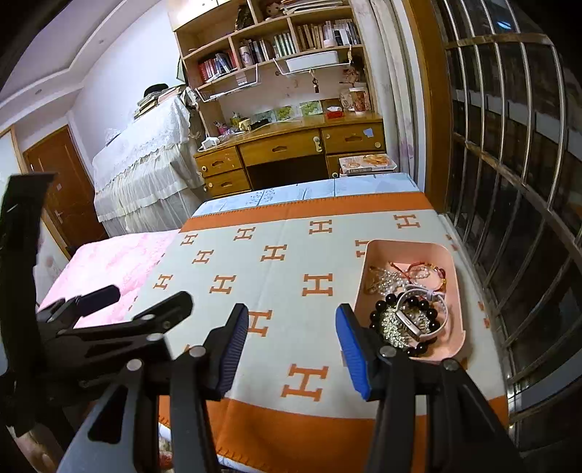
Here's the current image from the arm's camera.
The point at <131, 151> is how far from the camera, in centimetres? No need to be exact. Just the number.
138
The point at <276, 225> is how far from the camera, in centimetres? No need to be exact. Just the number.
49
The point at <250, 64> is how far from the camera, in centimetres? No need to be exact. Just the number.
105
